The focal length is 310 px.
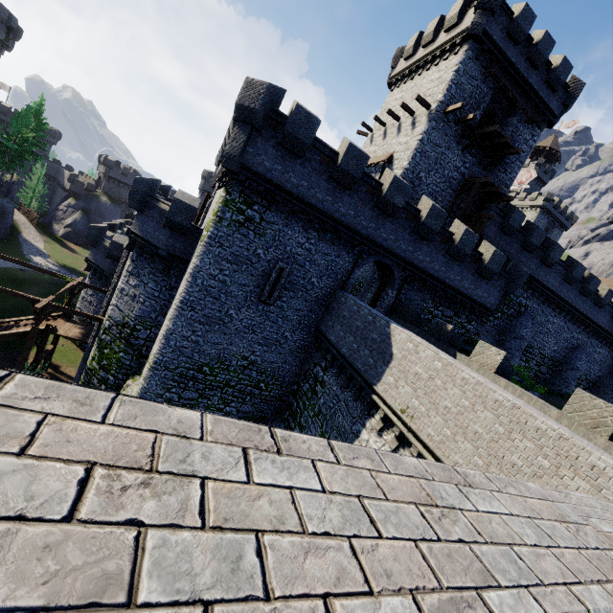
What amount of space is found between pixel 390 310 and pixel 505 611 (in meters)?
19.1

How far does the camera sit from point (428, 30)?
2455 centimetres

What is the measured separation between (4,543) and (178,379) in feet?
58.0

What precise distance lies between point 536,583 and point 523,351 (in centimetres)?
3477

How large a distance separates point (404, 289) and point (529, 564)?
749 inches

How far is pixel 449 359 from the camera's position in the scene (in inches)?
388

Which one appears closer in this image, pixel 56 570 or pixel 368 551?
pixel 56 570

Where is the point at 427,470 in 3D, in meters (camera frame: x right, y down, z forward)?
(0.80, 1.09, 2.03)

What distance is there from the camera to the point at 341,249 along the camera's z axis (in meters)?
17.5

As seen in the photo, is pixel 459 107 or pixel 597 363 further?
pixel 597 363

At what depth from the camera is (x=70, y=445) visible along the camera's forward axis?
1.02 metres

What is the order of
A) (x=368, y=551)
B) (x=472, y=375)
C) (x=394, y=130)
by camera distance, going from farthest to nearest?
(x=394, y=130), (x=472, y=375), (x=368, y=551)

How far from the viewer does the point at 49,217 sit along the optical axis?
6053cm

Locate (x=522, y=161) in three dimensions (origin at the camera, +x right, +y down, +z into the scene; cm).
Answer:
(1767, -1187, 2508)

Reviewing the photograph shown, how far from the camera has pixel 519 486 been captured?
2537 millimetres

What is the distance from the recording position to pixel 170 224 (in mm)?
17469

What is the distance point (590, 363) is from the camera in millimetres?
34094

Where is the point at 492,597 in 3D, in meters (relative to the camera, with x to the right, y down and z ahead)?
(0.77, 1.20, 1.26)

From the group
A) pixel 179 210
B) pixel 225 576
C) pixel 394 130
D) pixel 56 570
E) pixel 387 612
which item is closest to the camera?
pixel 56 570

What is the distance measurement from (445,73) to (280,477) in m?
28.8

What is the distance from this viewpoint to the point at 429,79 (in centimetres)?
2366

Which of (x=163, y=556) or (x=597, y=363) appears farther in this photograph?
(x=597, y=363)

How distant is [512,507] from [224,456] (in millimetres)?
2095
